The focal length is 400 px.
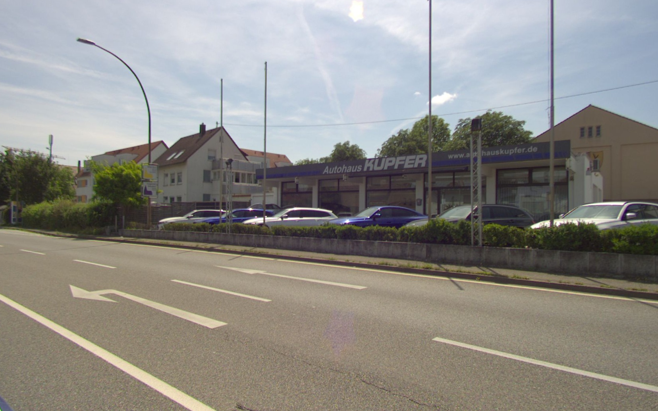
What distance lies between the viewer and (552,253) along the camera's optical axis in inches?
341

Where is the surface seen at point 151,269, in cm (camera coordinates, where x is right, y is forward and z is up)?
(-453, 986, -160)

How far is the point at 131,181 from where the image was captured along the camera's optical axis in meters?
23.5

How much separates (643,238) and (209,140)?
148 ft

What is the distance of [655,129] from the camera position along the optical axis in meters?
44.0

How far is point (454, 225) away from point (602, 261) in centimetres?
310

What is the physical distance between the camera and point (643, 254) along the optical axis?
25.3 feet

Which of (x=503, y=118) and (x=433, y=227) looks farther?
(x=503, y=118)

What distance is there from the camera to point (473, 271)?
847 centimetres

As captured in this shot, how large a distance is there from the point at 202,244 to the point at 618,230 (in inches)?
563

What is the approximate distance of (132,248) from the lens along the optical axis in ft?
54.7

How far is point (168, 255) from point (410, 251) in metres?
8.16

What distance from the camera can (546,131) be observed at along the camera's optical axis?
49.3 metres

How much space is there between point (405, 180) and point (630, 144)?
3501cm

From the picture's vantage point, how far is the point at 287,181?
2902 centimetres

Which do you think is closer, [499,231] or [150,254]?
[499,231]

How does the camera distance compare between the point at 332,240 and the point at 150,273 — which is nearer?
the point at 150,273

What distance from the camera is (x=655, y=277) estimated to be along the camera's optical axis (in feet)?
24.9

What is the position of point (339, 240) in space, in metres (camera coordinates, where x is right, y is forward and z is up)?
(0.32, 12.44, -1.05)

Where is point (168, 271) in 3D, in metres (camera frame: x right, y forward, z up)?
(-3.91, 9.43, -1.57)

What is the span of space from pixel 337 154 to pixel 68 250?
42.6 m

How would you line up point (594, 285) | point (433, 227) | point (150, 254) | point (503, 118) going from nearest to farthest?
1. point (594, 285)
2. point (433, 227)
3. point (150, 254)
4. point (503, 118)

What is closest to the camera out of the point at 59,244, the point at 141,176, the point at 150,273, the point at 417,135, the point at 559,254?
the point at 559,254
